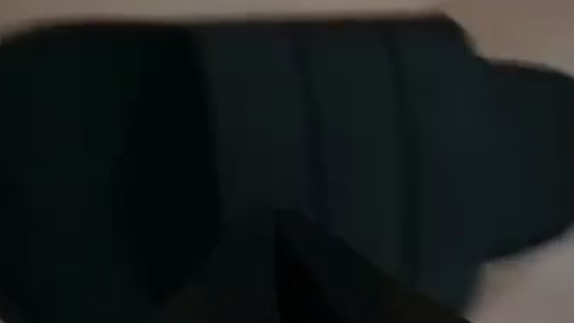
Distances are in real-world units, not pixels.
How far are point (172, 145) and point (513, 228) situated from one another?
16.3 centimetres

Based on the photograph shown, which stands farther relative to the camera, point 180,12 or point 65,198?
point 180,12

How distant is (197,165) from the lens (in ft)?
0.455

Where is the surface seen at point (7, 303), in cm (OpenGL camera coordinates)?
(-6.8, -3.5, -12.7)

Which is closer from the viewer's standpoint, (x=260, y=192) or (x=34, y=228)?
(x=34, y=228)

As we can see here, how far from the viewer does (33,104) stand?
12.3cm

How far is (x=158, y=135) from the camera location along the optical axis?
135 mm

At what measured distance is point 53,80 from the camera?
12.6 centimetres

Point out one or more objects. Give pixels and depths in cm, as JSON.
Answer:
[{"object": "slide", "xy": [269, 169], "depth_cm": 14.7}]

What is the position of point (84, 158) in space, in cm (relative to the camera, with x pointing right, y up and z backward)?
(-4.9, 0.1, -12.8)

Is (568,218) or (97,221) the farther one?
(568,218)

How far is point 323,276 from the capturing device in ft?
0.247

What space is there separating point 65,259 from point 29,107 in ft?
0.123

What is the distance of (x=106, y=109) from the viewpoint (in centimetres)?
13.0

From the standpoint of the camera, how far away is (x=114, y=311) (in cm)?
13.6

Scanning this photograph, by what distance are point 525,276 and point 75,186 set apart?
0.246 m

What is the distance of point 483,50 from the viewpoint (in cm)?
27.0

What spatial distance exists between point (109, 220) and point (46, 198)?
1.6 cm
